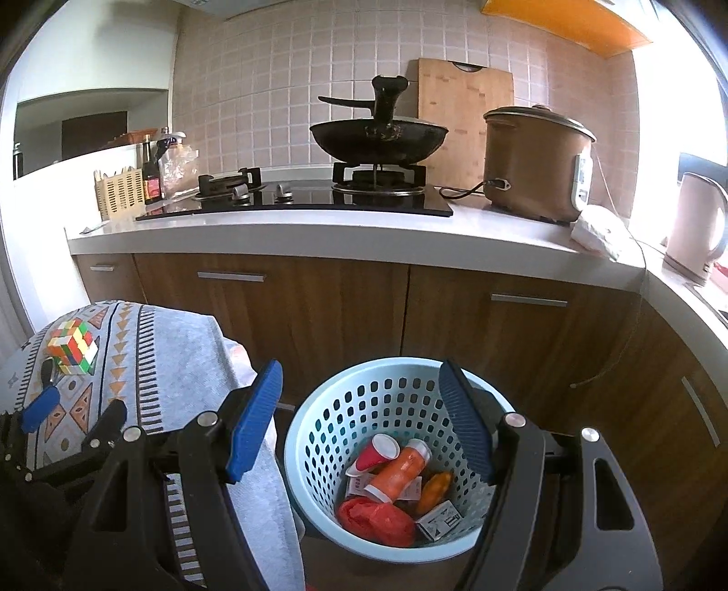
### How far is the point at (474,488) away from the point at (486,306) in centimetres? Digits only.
27.9

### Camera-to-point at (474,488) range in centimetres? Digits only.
30.5

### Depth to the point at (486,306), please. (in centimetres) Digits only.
40.9

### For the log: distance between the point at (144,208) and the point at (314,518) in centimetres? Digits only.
104.5

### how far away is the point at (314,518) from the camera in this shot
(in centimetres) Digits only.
18.8

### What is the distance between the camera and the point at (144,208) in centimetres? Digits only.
73.4

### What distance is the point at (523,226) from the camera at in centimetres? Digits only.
41.9

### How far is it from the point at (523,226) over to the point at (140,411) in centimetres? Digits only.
60.8

